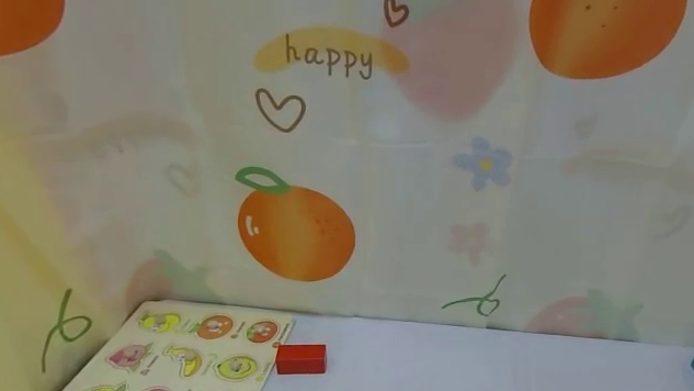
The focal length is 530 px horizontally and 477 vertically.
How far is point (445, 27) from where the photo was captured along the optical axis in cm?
54.3

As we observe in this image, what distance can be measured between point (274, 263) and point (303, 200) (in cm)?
12.4

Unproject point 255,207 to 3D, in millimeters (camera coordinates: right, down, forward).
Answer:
(-114, 19, 707)

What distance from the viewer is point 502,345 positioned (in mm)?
712

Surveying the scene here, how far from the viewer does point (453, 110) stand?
22.95 inches

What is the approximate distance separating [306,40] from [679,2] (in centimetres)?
36.6

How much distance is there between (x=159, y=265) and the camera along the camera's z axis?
2.587ft

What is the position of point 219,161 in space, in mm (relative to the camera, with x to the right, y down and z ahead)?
(-151, -43, 685)

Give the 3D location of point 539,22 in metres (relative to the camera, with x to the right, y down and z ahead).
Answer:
(0.188, -0.187, 0.520)

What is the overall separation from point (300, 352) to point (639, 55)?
1.786ft

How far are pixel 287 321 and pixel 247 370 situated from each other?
4.19 inches

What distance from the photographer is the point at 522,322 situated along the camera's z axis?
28.29 inches

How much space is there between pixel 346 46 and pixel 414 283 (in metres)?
0.35

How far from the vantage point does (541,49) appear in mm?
530

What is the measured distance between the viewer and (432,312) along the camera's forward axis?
736 millimetres

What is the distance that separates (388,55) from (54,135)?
14.49 inches

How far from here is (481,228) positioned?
0.65m

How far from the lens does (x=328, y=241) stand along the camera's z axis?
697mm
